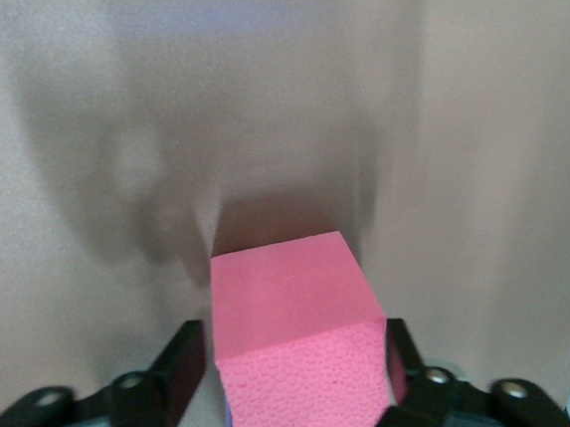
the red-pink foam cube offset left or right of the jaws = Right: 0.3 centimeters.
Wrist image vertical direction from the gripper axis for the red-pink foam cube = Up.
